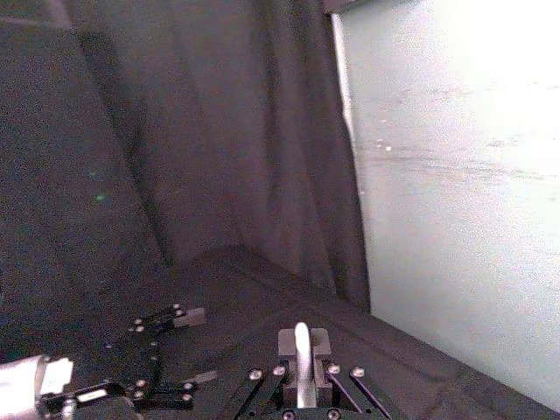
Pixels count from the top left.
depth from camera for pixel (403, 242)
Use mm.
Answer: Somewhere near 794 millimeters.
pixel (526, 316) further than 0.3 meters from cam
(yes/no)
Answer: Yes.
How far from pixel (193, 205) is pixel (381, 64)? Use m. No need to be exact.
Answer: 0.50 meters or so.
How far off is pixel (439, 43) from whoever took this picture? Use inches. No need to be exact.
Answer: Looks like 23 inches.
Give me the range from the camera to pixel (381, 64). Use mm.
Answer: 692 millimeters.
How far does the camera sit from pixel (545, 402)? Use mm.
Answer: It's roughly 651 millimeters from the lens.
